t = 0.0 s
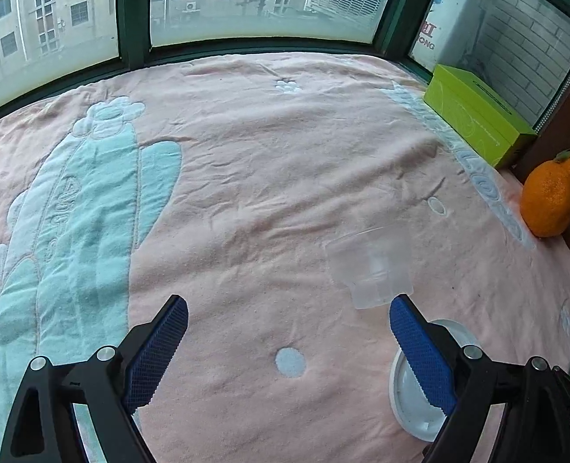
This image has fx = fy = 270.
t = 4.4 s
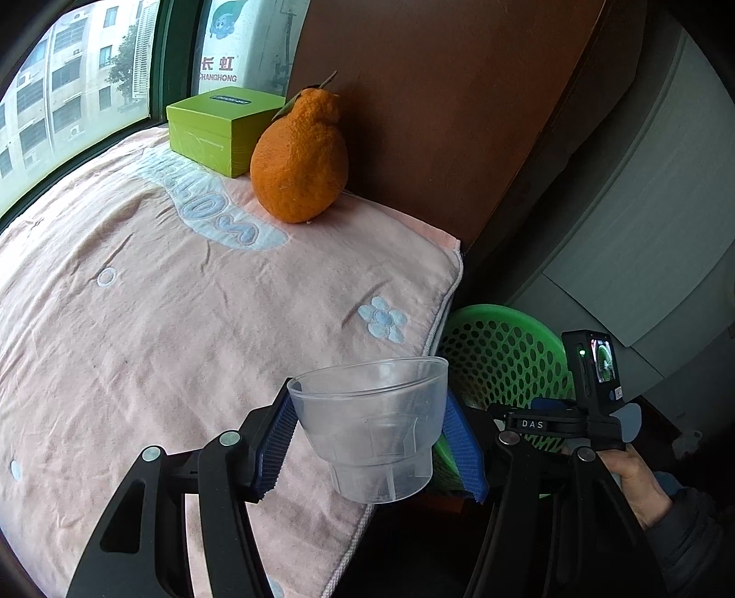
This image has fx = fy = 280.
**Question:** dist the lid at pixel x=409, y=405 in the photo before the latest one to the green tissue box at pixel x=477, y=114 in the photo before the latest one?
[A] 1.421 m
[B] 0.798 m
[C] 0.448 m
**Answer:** C

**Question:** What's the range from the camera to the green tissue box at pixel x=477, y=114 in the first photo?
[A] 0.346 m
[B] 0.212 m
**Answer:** A

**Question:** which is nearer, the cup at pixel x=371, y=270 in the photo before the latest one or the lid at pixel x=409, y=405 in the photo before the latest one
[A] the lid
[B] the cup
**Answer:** A

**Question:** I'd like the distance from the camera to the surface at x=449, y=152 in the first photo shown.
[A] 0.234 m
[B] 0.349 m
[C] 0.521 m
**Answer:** B

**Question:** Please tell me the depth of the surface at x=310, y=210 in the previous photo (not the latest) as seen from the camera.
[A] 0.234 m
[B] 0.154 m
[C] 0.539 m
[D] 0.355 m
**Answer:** A

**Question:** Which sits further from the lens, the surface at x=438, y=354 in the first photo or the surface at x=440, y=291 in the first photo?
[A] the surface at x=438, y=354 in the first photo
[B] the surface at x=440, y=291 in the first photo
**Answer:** B

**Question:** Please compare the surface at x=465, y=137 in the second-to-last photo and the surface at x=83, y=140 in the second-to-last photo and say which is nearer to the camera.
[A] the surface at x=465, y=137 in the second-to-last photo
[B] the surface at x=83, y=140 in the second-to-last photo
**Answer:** B

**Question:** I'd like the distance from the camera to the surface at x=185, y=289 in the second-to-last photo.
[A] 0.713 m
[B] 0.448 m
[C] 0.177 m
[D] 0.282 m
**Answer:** C

